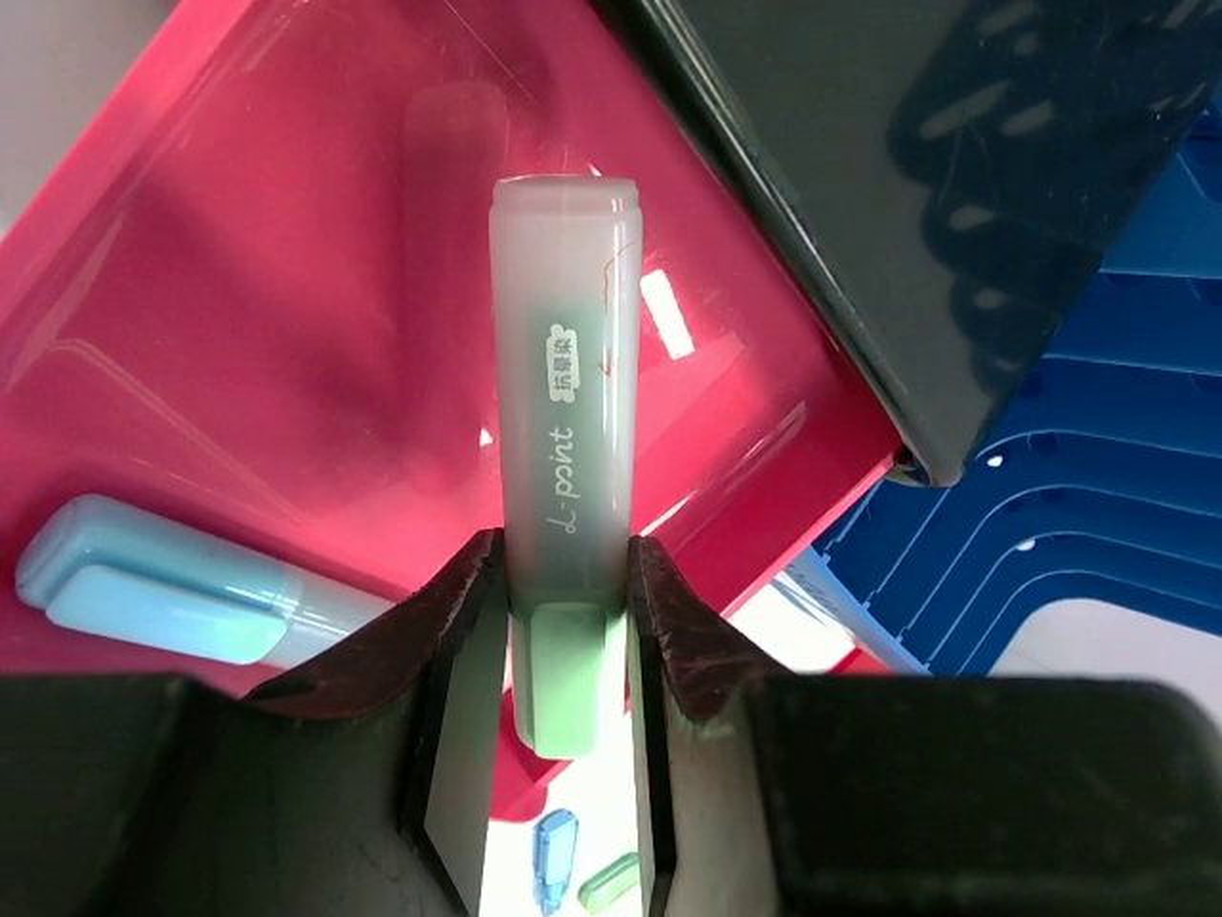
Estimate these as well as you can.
**Question:** Dragging the pink drawer near column 289, row 285 to the left in the image: away from the centre or toward the centre?
**Answer:** away from the centre

**Question:** To centre the pink drawer near column 289, row 285, which direction would be counterproductive to pan, left or right?
**Answer:** right

